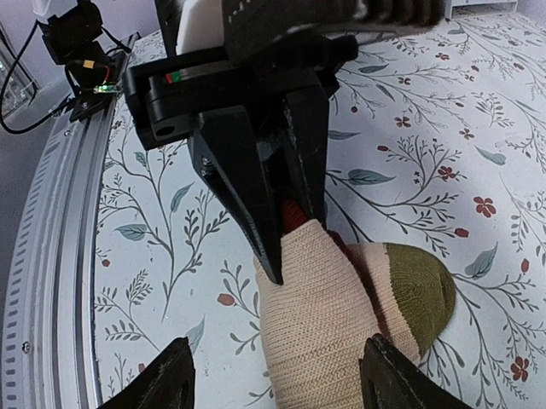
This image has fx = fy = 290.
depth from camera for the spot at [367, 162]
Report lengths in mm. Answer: About 197 mm.
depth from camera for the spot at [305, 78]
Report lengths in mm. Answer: About 116 mm.
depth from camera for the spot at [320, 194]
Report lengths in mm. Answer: About 124 mm.
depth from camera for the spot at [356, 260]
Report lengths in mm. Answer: About 140 mm.
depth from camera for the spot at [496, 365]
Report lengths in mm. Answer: About 106 mm.
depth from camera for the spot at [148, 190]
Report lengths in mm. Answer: About 225 mm.
